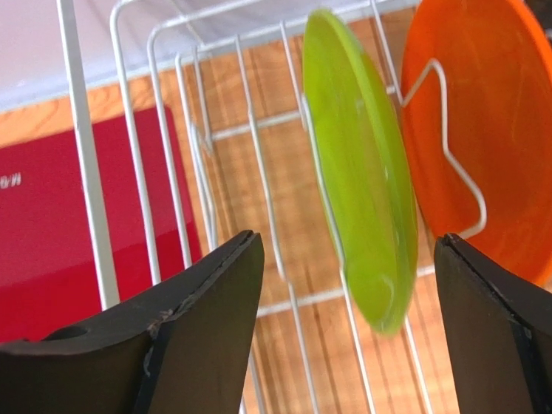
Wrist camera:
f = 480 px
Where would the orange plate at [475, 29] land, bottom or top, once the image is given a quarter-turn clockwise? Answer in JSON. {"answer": "bottom"}
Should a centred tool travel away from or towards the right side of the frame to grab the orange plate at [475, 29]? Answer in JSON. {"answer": "towards"}
